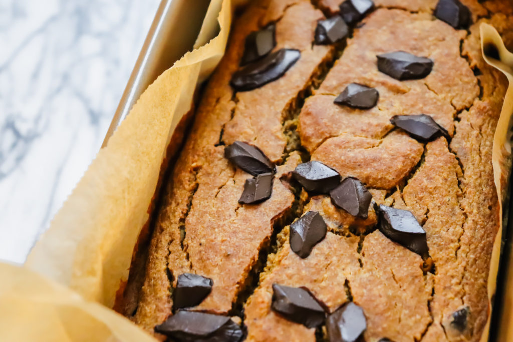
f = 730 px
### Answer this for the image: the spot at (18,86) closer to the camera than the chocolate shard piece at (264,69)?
nope

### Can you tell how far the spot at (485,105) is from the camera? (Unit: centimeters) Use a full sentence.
The spot at (485,105) sits 22.8 centimeters from the camera.

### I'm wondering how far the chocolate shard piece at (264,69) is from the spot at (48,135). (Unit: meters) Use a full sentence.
The vector from the spot at (48,135) to the chocolate shard piece at (264,69) has a length of 0.101 meters.

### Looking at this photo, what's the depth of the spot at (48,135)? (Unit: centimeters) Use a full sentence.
The spot at (48,135) lies at roughly 29.0 centimeters from the camera.

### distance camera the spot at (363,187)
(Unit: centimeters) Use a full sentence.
From the viewpoint of this photo, the spot at (363,187) is 21.2 centimeters away.

